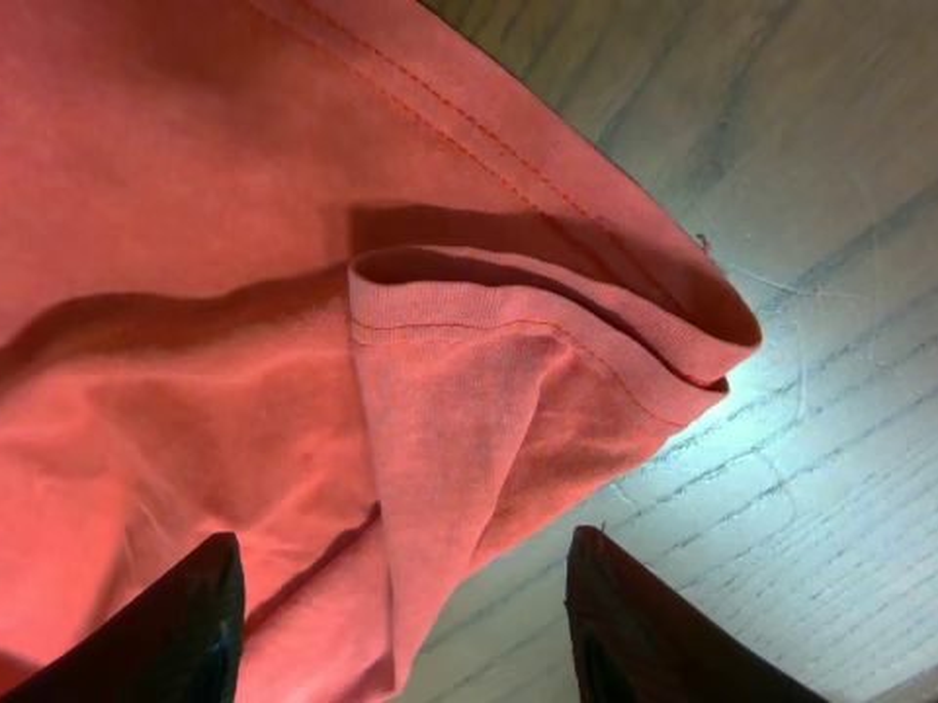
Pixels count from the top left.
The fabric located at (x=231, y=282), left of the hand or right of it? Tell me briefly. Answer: I'm going with left.
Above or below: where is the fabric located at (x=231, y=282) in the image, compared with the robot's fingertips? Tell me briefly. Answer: In the image, the fabric located at (x=231, y=282) is above the robot's fingertips.
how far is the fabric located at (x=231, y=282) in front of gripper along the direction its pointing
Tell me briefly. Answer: Something like 7.9 centimeters.
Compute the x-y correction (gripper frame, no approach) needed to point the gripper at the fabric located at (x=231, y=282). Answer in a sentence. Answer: It's 4.3 centimeters to the left and 2.0 centimeters up in the gripper's frame.
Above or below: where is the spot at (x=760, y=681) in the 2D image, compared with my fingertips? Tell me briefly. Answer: The spot at (x=760, y=681) appears below the fingertips in the 2D image.
